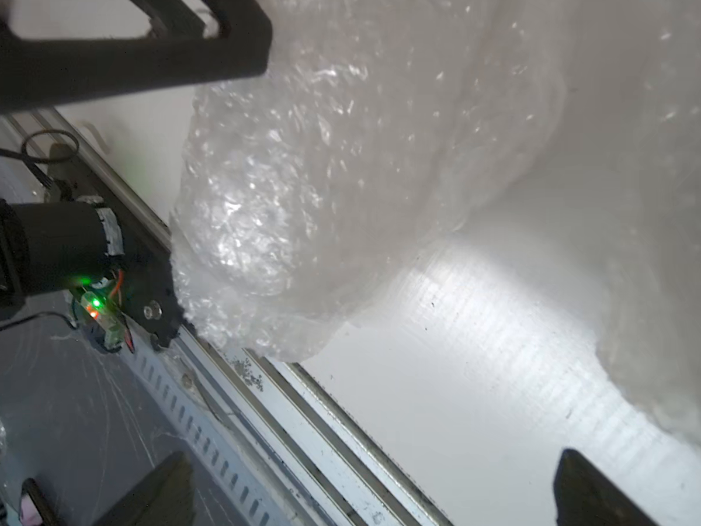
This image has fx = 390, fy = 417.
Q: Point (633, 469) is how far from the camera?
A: It's roughly 6.1 in from the lens.
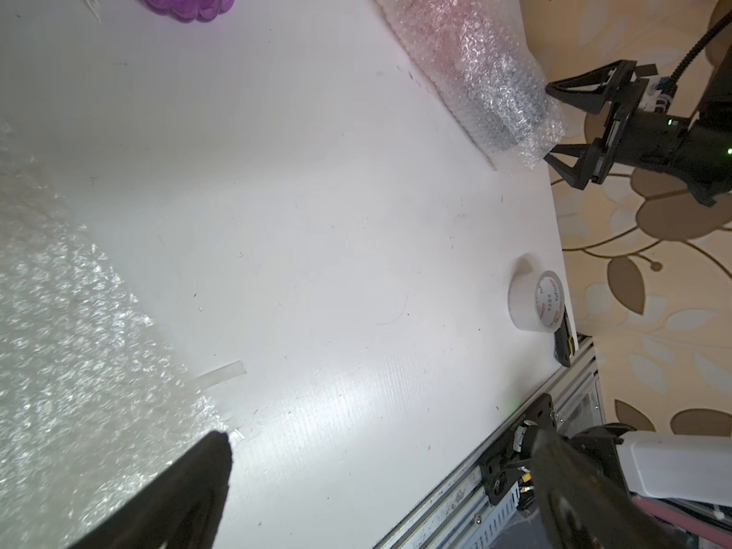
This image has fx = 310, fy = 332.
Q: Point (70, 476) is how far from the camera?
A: It's roughly 8.4 in from the lens.
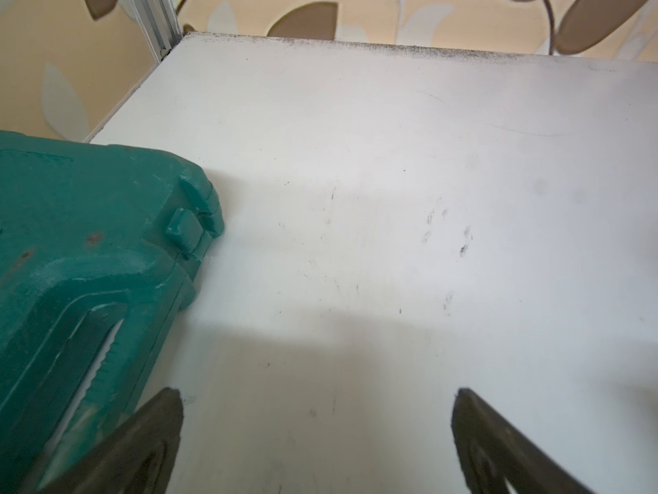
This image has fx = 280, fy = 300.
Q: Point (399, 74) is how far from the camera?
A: It's roughly 12.2 in from the lens.
